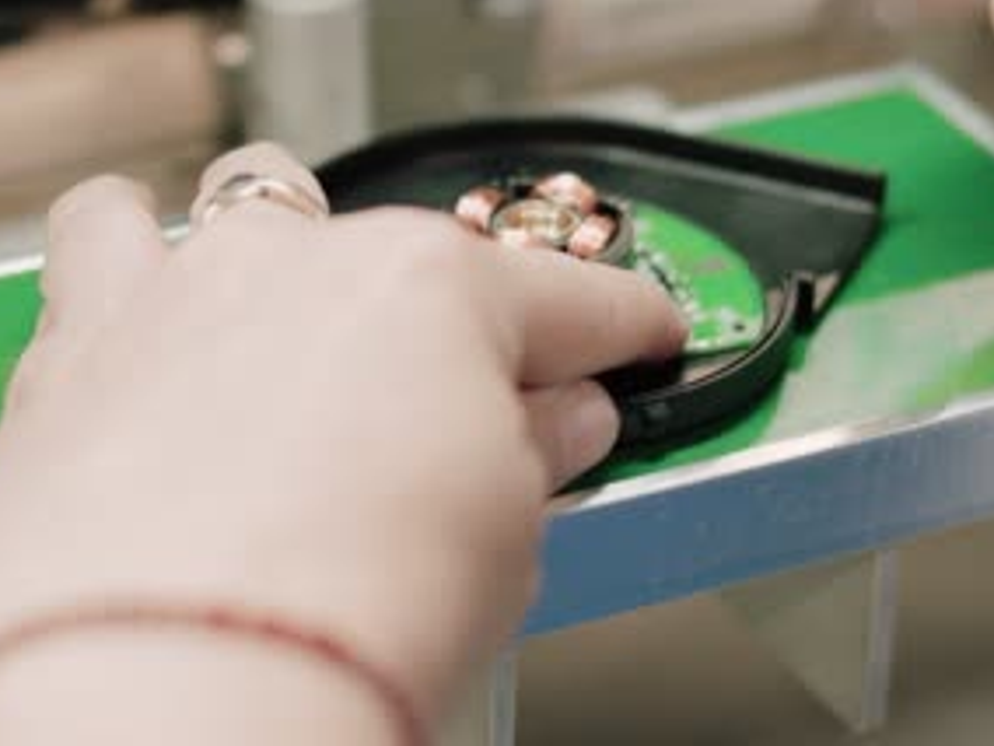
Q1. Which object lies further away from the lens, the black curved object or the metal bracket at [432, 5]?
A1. the metal bracket

